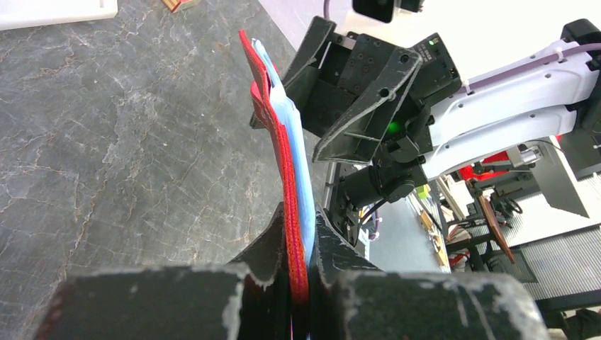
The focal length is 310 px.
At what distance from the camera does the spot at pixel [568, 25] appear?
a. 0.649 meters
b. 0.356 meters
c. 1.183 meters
b.
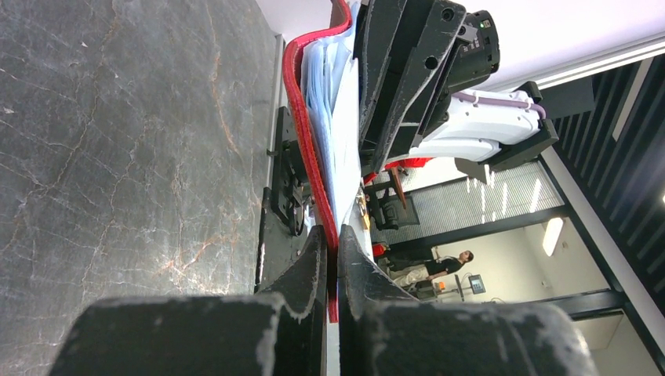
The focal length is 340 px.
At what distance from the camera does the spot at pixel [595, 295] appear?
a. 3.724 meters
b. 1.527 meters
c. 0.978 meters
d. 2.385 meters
a.
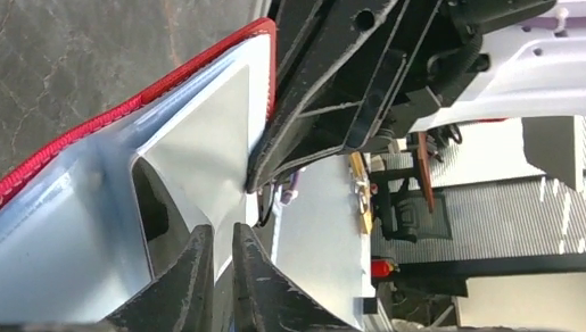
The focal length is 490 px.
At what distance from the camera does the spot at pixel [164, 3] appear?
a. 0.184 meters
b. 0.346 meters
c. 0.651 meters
b.
